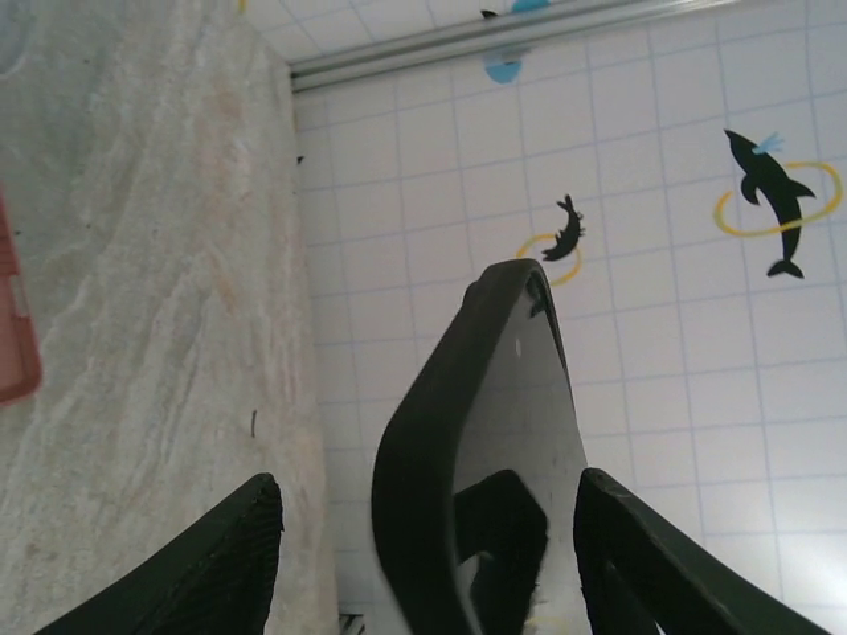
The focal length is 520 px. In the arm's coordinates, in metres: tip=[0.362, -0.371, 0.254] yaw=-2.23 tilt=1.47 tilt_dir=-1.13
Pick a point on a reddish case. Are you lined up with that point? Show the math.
Reddish case: at (21, 389)
Spot straight below the gripper: left of the image
Gap right in the image ≈ 0.091 m
Gap up in the image ≈ 0.096 m
Image right, in the arm's axes = (cos(yaw), sin(yaw)) = (cos(-2.23), sin(-2.23)) = (-0.612, -0.790)
Image up, in the arm's axes = (-sin(yaw), cos(yaw)) = (0.790, -0.612)
Move = gap right × image right + gap up × image up = 0.091 × (-0.612, -0.790) + 0.096 × (0.790, -0.612) = (0.020, -0.131) m
Goal = tip + move = (0.362, -0.371) + (0.020, -0.131) = (0.382, -0.502) m
Distance to move = √(0.020² + (-0.131)²) = 0.133 m
Lined up (within 0.02 m)? 0.133 ≥ 0.02, so no
